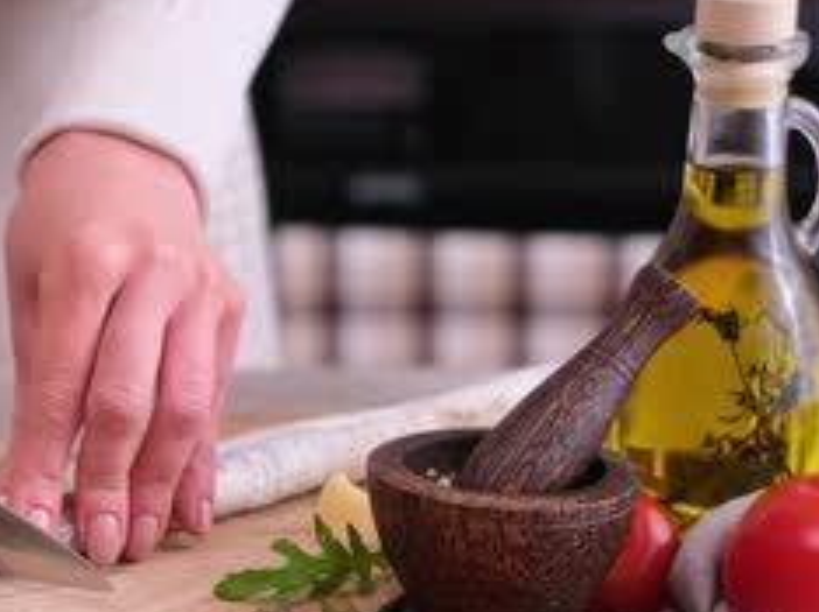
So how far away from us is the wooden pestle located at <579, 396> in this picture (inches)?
49.1 inches.
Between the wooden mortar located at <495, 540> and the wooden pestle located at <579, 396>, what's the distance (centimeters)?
5.5 centimeters.
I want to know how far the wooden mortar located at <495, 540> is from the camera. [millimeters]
1233 millimeters.
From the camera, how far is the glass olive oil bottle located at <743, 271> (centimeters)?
131.1 centimeters.
